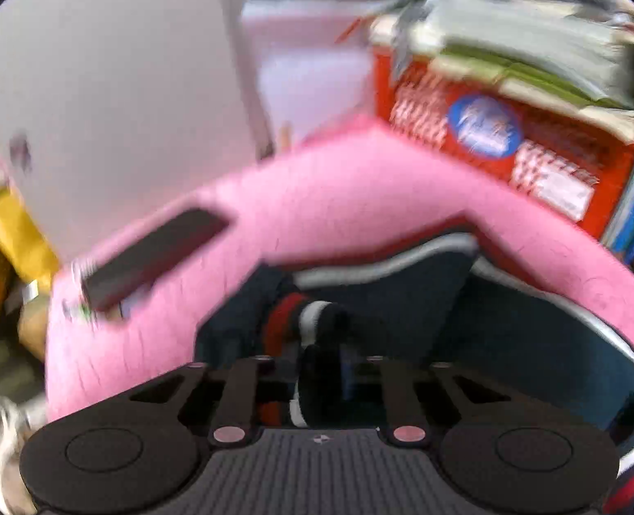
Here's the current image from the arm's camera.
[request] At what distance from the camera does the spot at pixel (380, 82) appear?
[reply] 38.9 centimetres.
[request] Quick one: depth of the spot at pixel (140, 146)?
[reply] 29.8 centimetres.
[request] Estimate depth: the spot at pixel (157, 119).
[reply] 29.3 centimetres.
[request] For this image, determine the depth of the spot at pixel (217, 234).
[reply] 28.3 centimetres.
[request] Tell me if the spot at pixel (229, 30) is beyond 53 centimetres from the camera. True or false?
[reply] False.
